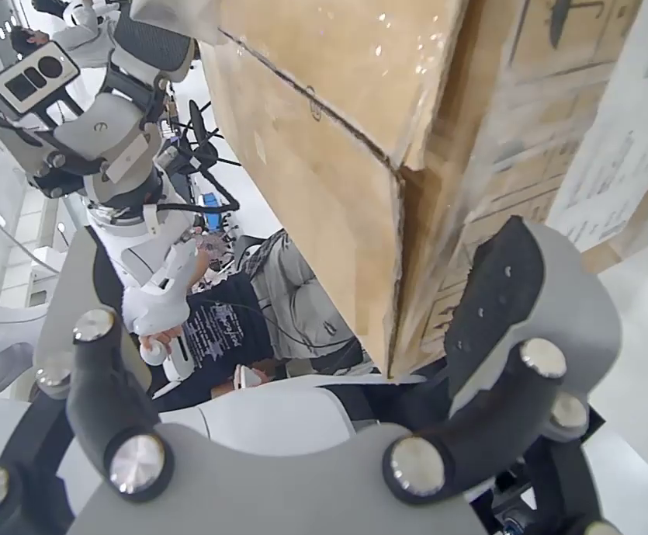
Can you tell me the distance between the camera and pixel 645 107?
0.404 ft

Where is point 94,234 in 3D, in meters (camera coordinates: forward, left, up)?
(0.104, 0.068, 0.009)

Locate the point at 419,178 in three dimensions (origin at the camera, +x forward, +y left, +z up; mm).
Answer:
(109, -28, 26)

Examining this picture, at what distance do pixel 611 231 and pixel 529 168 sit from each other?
110mm

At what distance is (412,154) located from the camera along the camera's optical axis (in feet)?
0.314

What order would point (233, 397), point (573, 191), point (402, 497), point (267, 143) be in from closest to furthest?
point (402, 497), point (573, 191), point (267, 143), point (233, 397)

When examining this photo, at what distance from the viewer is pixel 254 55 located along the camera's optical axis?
7.09 inches

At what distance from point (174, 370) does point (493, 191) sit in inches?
39.65

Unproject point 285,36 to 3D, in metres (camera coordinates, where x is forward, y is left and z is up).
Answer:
(0.138, 0.016, 0.094)

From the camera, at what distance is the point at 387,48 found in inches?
3.53

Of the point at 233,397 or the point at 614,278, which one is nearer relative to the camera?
the point at 614,278

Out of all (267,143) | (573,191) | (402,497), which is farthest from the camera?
(267,143)

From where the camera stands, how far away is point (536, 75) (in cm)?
8.8

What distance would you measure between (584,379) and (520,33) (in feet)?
0.245

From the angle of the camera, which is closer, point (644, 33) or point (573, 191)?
point (644, 33)

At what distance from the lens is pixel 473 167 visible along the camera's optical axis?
100mm

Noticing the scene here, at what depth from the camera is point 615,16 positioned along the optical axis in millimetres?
86

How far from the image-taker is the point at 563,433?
0.252 feet

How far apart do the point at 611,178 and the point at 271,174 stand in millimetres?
178

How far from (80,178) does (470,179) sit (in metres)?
0.242

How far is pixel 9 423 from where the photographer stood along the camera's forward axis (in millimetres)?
397

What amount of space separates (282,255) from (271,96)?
2.948 feet
